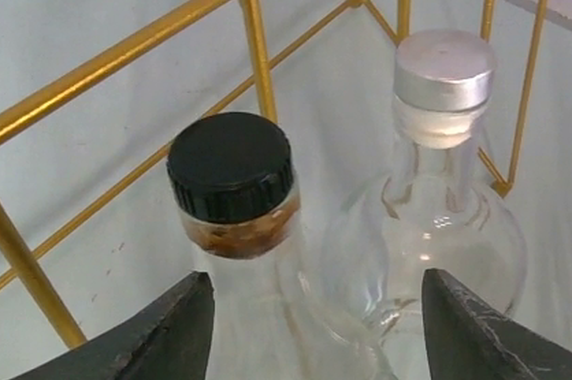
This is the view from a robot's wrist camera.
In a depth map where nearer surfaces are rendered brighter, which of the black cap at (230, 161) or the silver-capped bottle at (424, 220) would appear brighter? the black cap
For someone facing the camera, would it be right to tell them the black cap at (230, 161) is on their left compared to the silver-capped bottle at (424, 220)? no
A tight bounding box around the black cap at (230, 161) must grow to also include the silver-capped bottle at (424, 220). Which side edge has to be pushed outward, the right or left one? right
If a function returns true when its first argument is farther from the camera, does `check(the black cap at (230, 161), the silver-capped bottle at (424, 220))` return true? no
